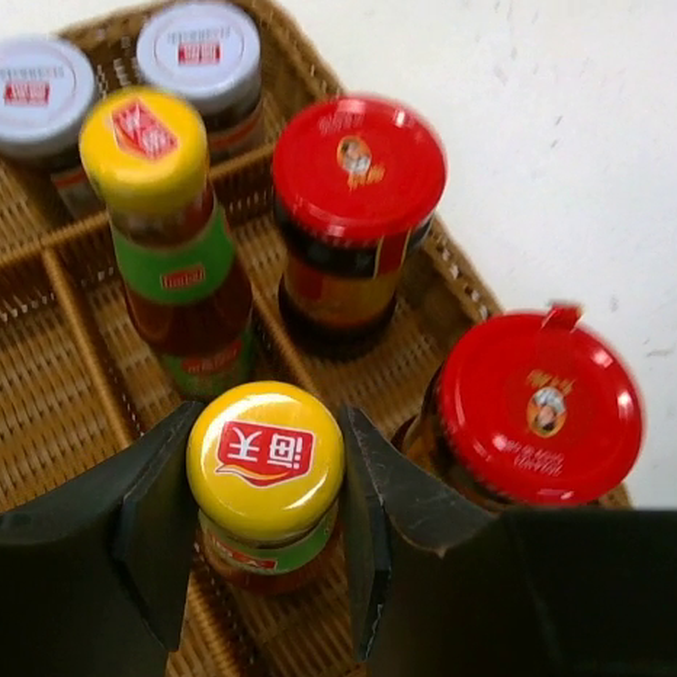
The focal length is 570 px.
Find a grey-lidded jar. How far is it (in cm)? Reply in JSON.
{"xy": [29, 87], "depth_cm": 26.7}
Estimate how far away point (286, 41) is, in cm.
34.0
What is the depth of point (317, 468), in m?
0.116
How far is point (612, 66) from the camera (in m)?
0.426
